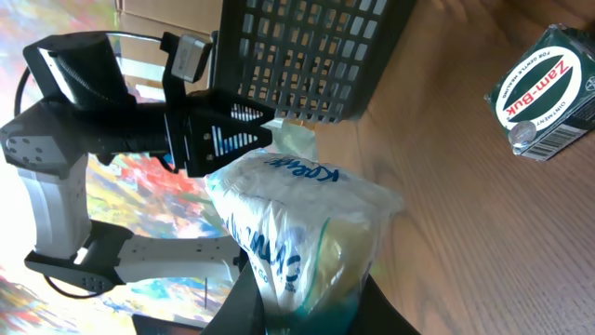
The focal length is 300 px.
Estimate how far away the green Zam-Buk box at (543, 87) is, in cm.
18.7
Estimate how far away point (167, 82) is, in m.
0.295
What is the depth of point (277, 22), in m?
0.431
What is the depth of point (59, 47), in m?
0.269
